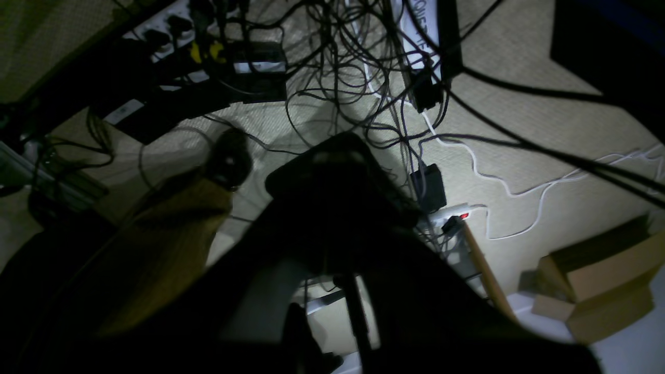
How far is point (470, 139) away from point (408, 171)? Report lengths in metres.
0.207m
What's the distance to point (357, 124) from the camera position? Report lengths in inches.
29.2in
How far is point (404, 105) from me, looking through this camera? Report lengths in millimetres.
723mm
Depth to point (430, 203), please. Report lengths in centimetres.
101.0cm
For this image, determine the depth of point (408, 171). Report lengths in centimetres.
88.9cm
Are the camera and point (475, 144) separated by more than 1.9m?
no
